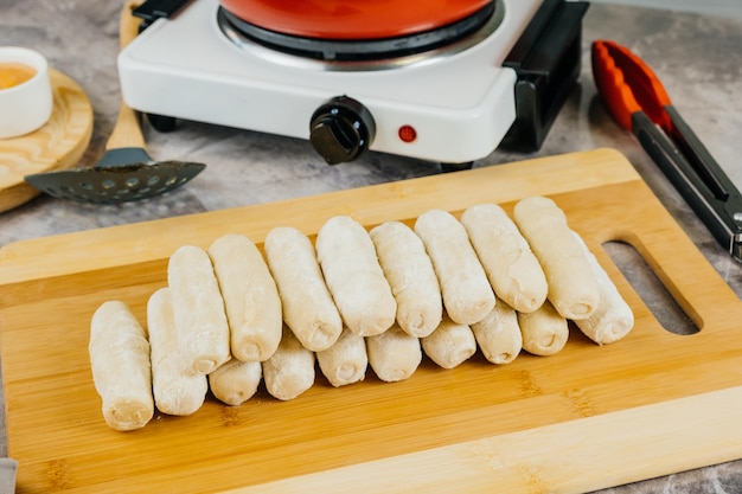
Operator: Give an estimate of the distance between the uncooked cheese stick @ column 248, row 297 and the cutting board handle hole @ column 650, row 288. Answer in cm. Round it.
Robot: 28
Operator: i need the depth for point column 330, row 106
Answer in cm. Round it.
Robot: 102
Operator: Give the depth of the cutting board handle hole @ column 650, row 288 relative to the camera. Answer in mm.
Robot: 975
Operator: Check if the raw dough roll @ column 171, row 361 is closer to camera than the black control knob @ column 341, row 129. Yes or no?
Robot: yes
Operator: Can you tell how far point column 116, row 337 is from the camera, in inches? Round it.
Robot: 35
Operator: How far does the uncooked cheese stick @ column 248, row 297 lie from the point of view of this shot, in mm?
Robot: 866
